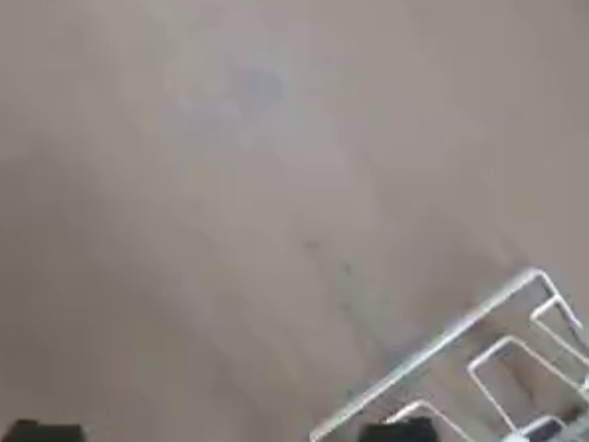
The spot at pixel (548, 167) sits 60.4 centimetres from the camera.
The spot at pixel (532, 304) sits 61.8 centimetres from the camera.
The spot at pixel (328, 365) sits 60.0 centimetres from the camera.
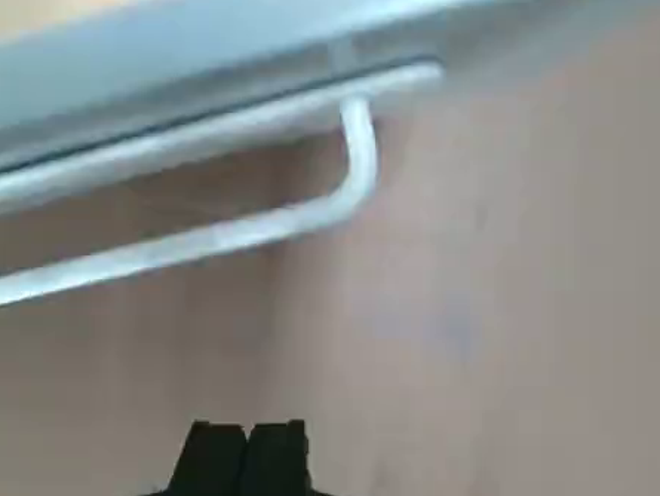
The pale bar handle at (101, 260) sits 15.4 centimetres from the camera.
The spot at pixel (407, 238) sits 41.0 centimetres from the camera.
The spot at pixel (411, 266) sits 41.1 centimetres from the camera.
